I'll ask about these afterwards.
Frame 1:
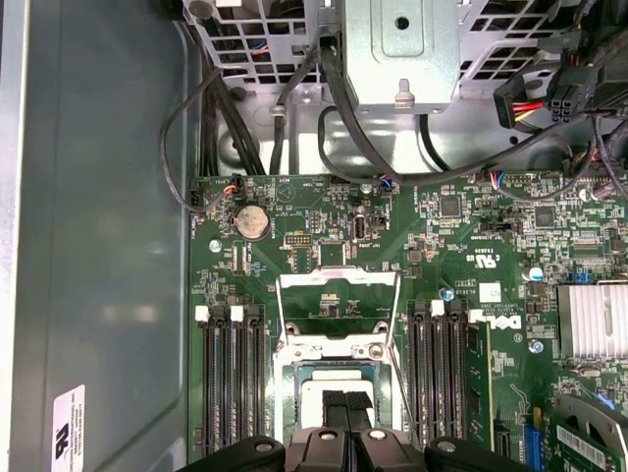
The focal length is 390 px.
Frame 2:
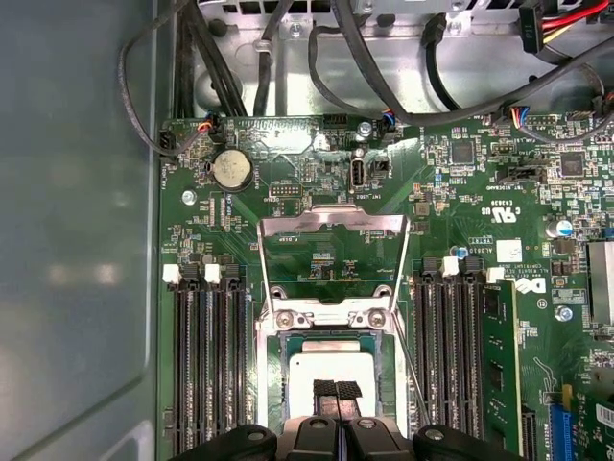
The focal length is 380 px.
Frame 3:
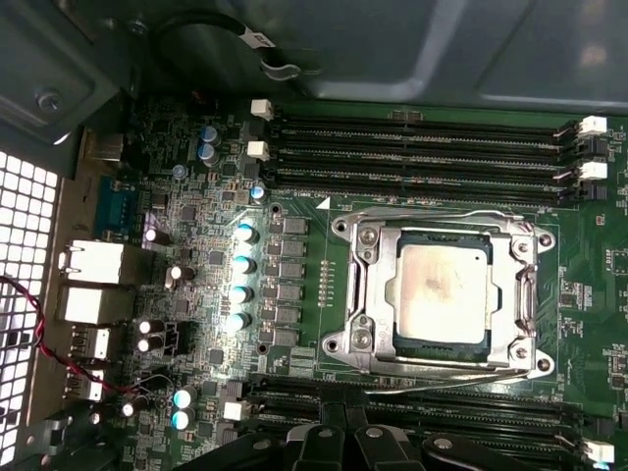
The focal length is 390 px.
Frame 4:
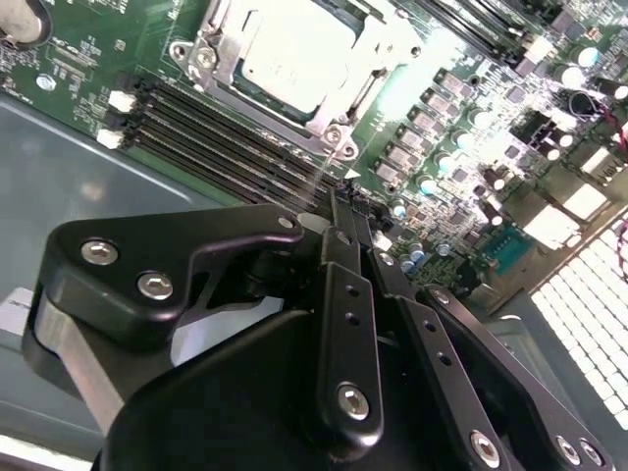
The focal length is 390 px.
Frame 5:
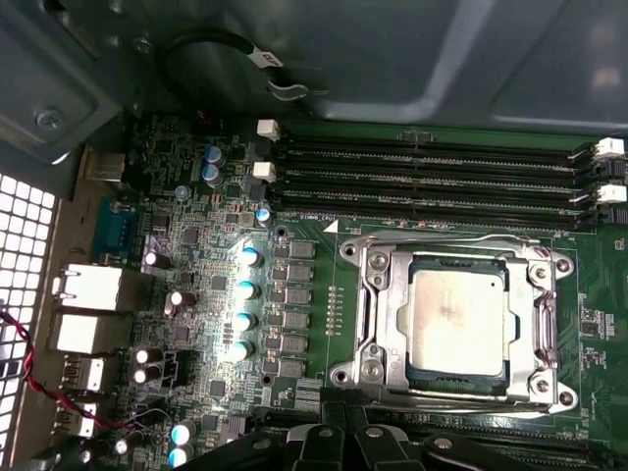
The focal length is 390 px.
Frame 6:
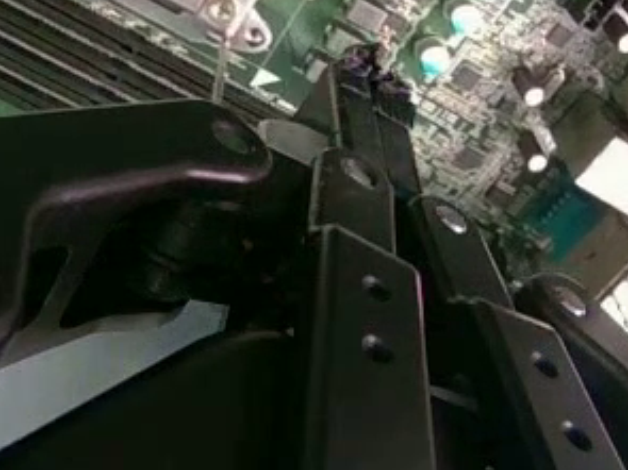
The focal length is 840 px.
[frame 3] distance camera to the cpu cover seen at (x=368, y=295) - 17.5 centimetres.
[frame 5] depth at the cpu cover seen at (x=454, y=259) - 17.2 centimetres.
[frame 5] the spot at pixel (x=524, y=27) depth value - 12.2 centimetres.
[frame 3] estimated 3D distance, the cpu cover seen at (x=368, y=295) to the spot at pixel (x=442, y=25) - 11.1 centimetres.
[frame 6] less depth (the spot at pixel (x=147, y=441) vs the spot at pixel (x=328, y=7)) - The spot at pixel (x=147, y=441).
